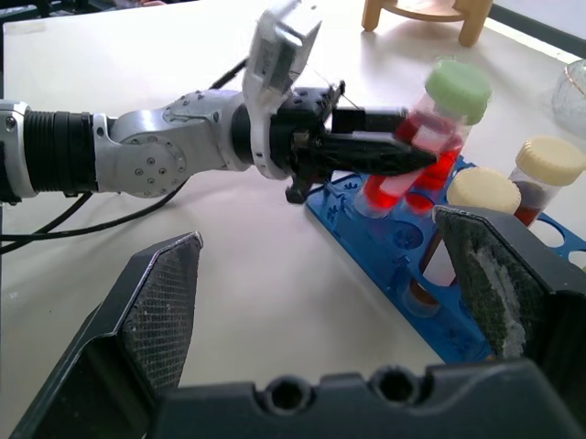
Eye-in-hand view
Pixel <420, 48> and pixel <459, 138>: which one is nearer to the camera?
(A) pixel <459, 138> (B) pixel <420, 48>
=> (A)
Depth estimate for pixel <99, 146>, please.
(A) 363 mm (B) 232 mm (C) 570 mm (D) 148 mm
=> (B)
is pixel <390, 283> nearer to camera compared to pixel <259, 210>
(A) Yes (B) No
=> (A)
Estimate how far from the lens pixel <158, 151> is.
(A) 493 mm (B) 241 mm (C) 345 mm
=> (B)
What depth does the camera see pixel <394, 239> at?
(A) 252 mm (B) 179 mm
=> (A)
